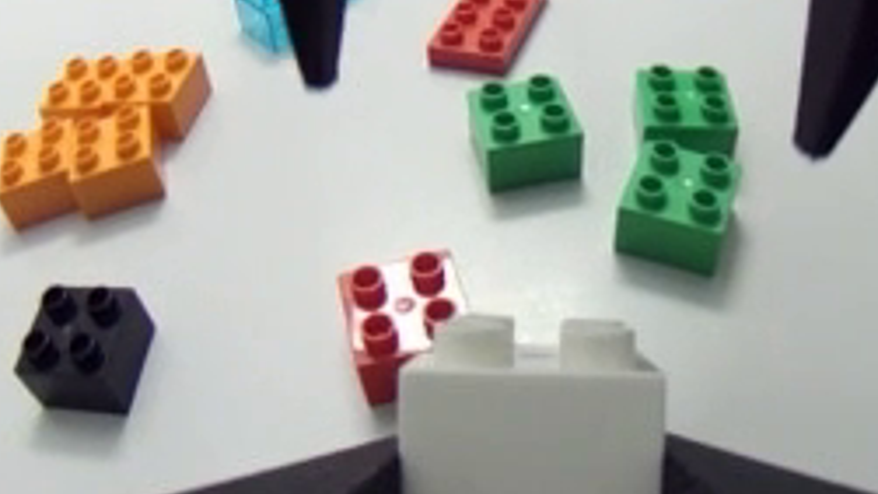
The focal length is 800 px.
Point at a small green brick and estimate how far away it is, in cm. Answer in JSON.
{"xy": [526, 124], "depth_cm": 25.0}
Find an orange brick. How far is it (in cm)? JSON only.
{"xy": [36, 197], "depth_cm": 24.3}
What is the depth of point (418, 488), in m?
0.096
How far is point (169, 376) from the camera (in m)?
0.208
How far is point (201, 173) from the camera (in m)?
0.266
